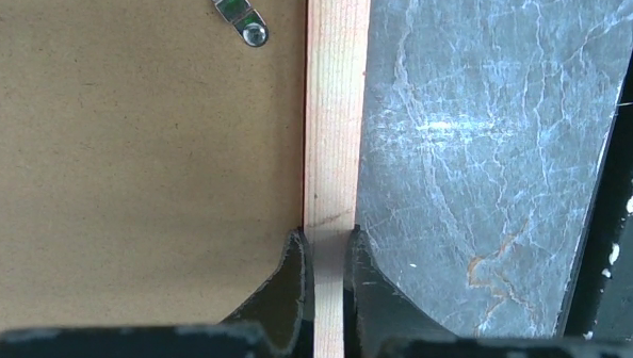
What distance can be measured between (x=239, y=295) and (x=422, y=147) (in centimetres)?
8.2

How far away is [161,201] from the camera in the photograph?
149 millimetres

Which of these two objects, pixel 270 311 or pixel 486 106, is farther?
pixel 486 106

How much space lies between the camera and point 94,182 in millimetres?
145

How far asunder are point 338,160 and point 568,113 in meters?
0.079

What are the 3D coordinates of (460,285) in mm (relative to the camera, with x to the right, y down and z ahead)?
(55, 41, 174)

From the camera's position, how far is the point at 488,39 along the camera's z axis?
137mm

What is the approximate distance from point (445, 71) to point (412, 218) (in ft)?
0.170

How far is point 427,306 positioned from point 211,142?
0.339 feet

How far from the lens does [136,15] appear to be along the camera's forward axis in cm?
12.5

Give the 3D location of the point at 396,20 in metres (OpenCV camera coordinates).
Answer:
(0.024, -0.046, 0.134)

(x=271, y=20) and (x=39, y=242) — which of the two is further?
(x=39, y=242)

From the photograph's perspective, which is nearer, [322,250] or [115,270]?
[322,250]

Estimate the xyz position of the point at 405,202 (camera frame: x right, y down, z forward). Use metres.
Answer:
(0.031, 0.008, 0.159)

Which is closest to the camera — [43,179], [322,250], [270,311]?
[270,311]

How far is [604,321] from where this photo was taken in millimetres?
182

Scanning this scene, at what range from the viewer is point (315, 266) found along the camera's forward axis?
110 mm

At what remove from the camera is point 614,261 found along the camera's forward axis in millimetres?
171

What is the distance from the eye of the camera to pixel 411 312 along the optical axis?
83 millimetres

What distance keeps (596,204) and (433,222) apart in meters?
0.061

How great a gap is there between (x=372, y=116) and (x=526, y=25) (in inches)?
2.11

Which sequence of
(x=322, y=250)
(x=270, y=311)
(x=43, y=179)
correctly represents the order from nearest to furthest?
(x=270, y=311)
(x=322, y=250)
(x=43, y=179)

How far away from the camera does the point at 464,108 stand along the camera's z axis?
14.5 centimetres
